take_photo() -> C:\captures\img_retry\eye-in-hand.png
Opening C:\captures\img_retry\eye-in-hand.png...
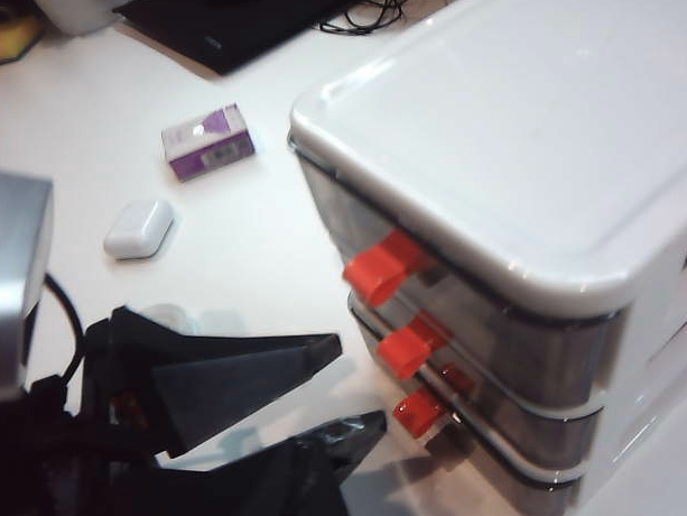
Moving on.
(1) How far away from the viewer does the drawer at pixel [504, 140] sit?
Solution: 14.6 cm
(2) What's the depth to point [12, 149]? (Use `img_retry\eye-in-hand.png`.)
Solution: 59.4 cm
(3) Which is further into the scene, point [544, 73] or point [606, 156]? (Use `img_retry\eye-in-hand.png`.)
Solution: Point [544, 73]
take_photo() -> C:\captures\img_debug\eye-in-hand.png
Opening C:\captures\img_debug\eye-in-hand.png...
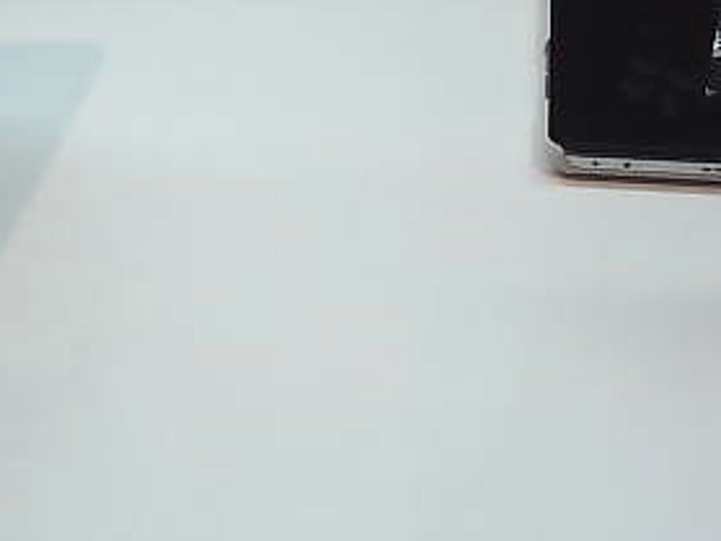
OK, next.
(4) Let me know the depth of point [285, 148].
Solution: 42.9 cm
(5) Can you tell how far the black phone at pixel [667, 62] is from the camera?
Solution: 44.9 cm
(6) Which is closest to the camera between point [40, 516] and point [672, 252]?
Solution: Point [40, 516]
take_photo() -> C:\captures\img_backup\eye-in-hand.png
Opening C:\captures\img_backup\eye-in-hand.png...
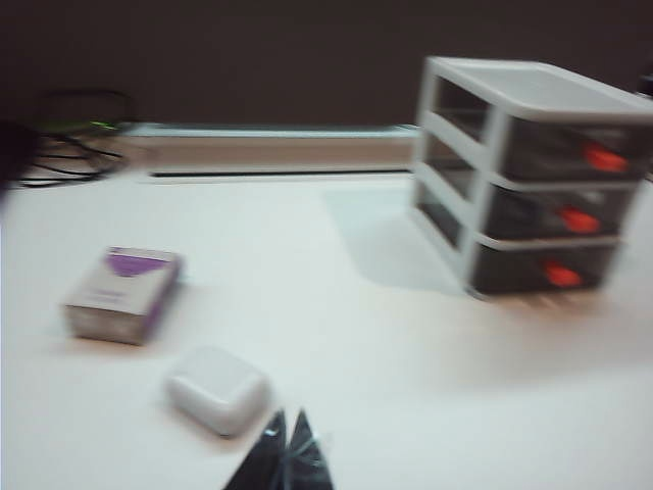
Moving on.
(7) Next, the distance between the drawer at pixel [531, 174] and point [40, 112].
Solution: 57.2 cm
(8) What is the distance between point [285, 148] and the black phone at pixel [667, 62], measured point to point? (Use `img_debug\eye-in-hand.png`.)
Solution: 14.5 cm
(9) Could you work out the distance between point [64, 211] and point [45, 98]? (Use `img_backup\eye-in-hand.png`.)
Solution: 21.1 cm
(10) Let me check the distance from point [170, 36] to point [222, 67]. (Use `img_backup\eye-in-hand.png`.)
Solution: 6.9 cm
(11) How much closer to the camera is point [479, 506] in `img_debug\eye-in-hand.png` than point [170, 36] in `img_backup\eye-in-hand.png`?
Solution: 27.2 cm
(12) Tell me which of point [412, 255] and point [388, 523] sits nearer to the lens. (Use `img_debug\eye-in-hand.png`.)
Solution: Point [388, 523]
